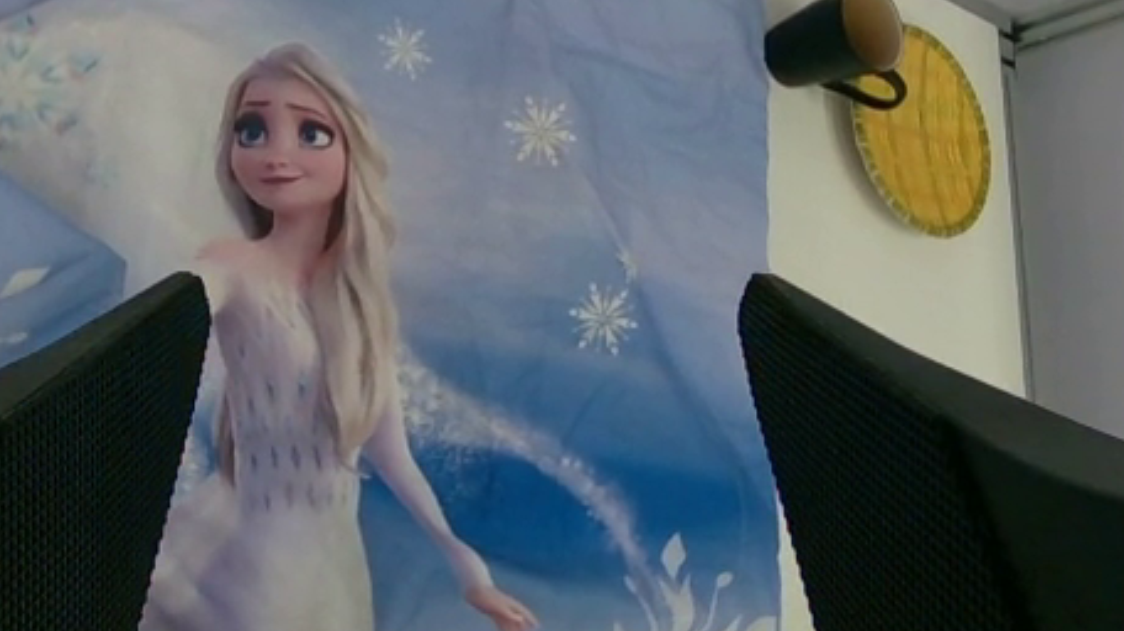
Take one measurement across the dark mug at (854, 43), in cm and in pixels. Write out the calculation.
True span ≈ 9.5 cm
Edges: (765, 43), (903, 43)
Apparent span = 903 − 765 = 138 px
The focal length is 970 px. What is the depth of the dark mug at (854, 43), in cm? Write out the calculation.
Distance from the camera = focal length × true span / apparent span = 970 × 9.5 / 138 = 66.8 cm
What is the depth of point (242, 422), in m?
0.458
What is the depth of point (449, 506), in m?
0.493
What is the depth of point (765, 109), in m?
0.707
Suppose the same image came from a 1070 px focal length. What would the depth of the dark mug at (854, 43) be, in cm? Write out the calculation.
Distance from the camera = focal length × true span / apparent span = 1070 × 9.5 / 138 = 73.7 cm
